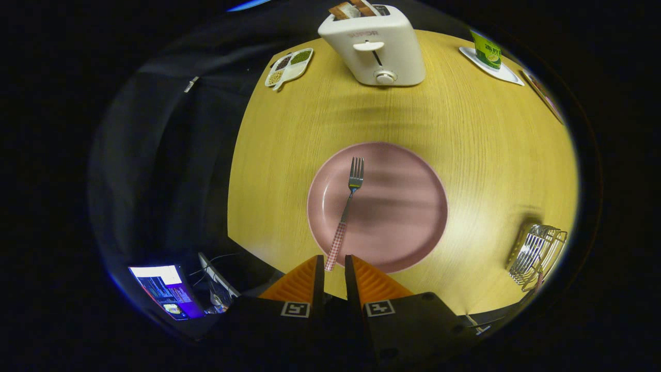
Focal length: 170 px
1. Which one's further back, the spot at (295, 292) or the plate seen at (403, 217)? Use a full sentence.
Of the spot at (295, 292) and the plate seen at (403, 217), the one farther from the camera is the plate seen at (403, 217).
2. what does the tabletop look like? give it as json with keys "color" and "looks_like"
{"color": "light yellowish tan", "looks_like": "wood grain"}
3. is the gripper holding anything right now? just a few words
no, it looks empty
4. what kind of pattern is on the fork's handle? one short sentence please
the handle has a pink and white checkered pattern.
